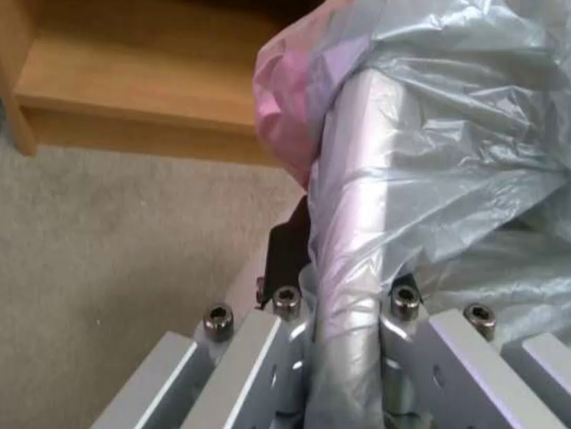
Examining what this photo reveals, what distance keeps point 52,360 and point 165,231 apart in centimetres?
14.4

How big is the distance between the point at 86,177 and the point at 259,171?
0.711 ft

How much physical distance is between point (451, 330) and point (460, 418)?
1.5 centimetres

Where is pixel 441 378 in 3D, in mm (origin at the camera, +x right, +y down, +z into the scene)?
(37, 29, 81)

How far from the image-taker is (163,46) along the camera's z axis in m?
0.459

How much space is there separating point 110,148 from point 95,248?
0.353 ft

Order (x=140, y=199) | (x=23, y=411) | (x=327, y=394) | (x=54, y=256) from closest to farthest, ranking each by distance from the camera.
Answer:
(x=327, y=394) → (x=23, y=411) → (x=54, y=256) → (x=140, y=199)

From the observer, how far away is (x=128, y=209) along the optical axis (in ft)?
1.342

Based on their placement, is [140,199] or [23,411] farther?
[140,199]

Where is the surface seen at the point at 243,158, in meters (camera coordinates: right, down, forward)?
(-0.058, -0.059, 0.479)

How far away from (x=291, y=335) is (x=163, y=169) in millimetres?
393

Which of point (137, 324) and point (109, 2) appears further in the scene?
point (109, 2)

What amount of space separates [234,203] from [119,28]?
230 millimetres

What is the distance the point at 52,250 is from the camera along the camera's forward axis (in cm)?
36.5

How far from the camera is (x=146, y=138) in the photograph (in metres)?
0.433

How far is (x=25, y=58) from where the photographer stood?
383 mm

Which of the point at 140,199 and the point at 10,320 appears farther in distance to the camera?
the point at 140,199

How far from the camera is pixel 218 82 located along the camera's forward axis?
0.454 meters

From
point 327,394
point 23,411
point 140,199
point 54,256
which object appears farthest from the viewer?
point 140,199

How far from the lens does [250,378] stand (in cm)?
7.3

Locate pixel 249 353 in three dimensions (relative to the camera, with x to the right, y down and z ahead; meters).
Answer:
(-0.008, 0.024, 0.079)

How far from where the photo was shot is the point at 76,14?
44.3 cm

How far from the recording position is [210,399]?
0.225 feet
